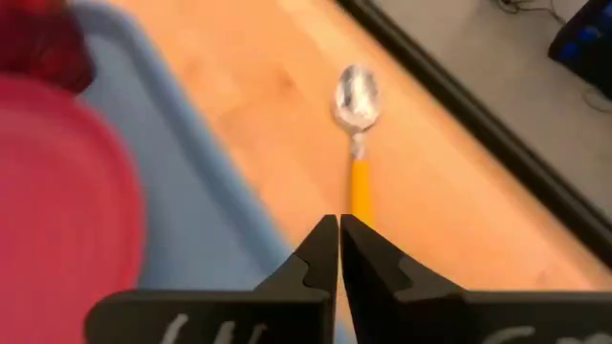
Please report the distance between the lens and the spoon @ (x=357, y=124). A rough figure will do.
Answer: roughly 0.25 metres
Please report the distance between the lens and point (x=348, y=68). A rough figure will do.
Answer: roughly 0.26 metres
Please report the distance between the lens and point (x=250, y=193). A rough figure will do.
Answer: roughly 0.19 metres
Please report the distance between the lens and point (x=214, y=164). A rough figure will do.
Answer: roughly 0.19 metres
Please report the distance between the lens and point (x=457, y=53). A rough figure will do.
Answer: roughly 1.76 metres
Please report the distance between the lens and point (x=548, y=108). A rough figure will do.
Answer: roughly 1.64 metres
